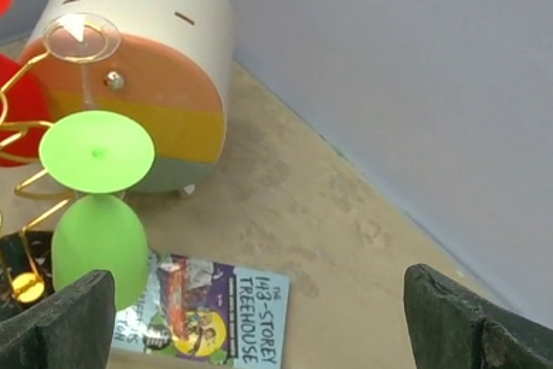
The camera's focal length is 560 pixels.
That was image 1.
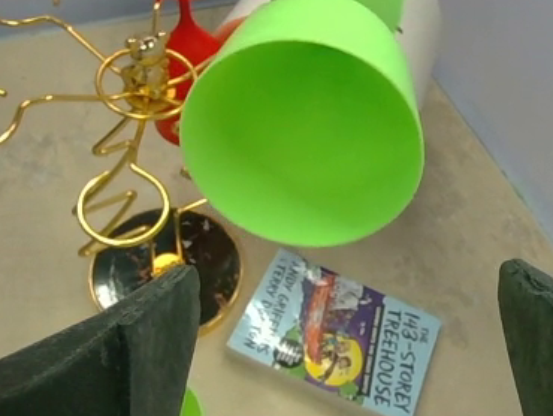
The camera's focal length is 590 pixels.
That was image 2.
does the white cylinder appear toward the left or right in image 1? Left.
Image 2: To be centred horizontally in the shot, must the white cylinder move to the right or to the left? Left.
